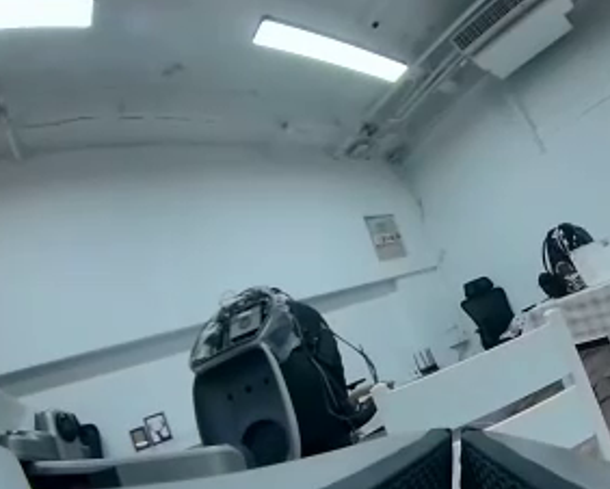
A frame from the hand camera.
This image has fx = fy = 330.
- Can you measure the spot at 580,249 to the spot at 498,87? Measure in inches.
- Somewhere around 97.1 inches.
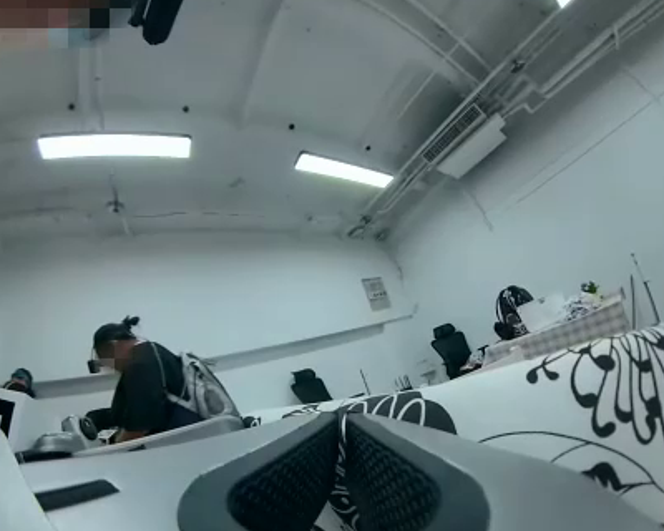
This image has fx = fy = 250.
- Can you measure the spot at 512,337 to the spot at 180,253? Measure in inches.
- Somewhere around 141.1 inches.
